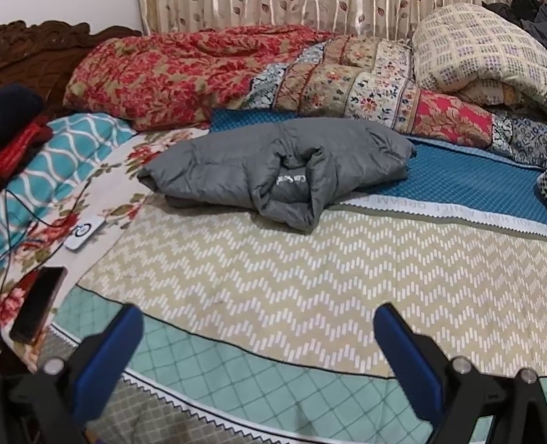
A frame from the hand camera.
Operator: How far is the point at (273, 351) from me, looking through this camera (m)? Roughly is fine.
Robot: about 0.29 metres
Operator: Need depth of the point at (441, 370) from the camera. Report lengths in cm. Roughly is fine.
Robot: about 7 centimetres
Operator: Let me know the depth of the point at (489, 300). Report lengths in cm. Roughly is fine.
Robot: about 30 centimetres
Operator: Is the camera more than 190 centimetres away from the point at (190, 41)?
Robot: no
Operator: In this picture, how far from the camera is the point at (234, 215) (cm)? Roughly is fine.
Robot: about 46 centimetres
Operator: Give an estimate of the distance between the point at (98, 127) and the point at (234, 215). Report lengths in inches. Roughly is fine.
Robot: about 24 inches
